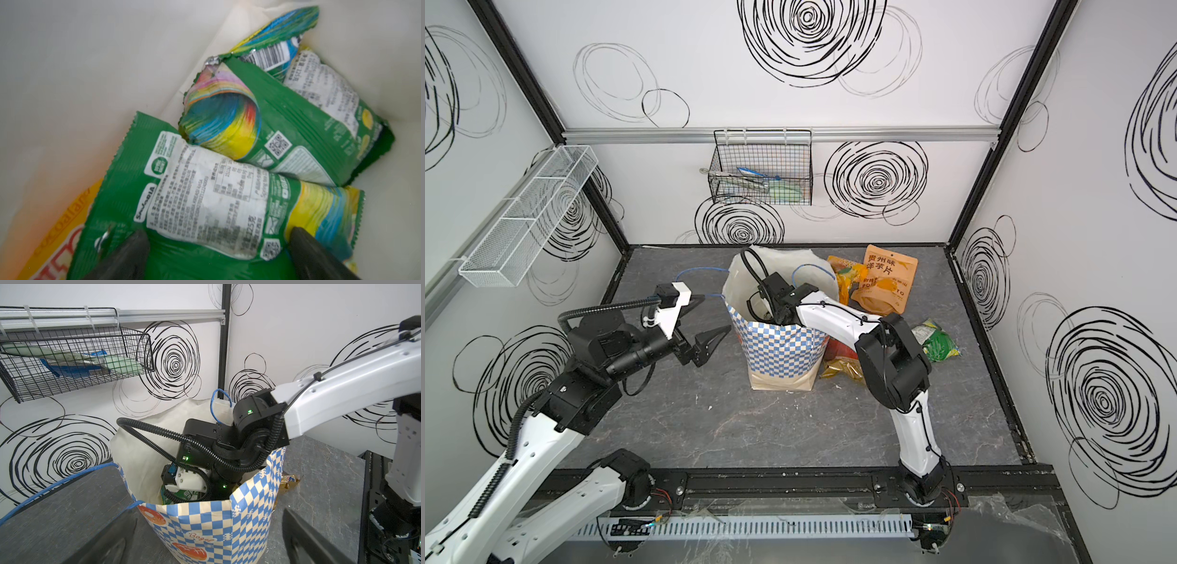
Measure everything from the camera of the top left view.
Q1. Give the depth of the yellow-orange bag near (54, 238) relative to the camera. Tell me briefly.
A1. Depth: 10.5 centimetres.

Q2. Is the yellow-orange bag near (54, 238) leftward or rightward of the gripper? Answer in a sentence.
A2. The answer is left.

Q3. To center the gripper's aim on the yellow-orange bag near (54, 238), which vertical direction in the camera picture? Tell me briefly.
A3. Needs to go down.

